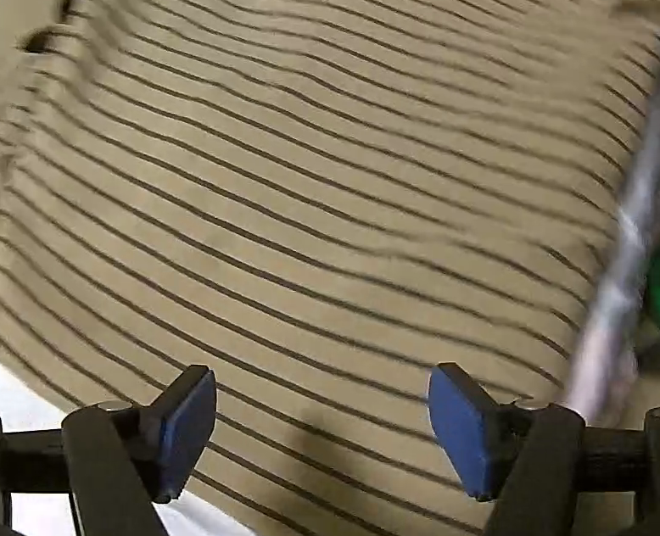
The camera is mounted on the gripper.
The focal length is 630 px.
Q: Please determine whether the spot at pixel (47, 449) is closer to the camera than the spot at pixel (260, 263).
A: Yes.
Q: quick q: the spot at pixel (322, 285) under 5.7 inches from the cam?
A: No.
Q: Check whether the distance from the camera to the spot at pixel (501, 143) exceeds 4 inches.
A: Yes.
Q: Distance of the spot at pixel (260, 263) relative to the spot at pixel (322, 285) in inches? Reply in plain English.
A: Approximately 1.0 inches.
